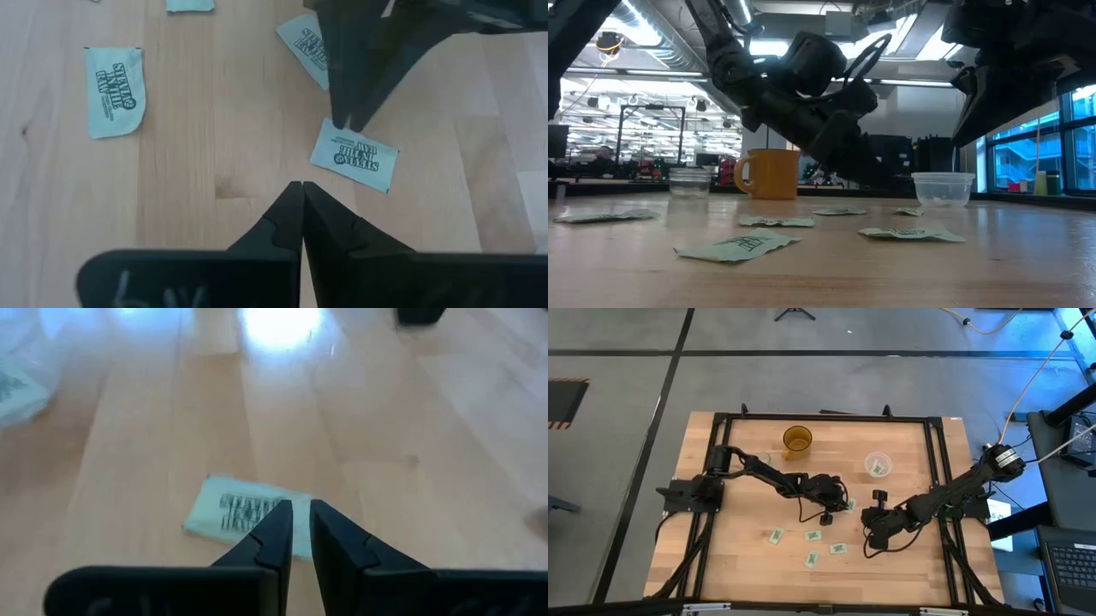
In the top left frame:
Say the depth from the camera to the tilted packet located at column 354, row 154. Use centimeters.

19.8cm

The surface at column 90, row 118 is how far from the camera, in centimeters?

16.9cm

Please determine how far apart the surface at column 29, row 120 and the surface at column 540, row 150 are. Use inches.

14.9in

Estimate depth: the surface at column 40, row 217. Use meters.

0.151m

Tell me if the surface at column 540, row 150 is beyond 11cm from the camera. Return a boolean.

true

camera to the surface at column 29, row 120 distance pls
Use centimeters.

16.2cm

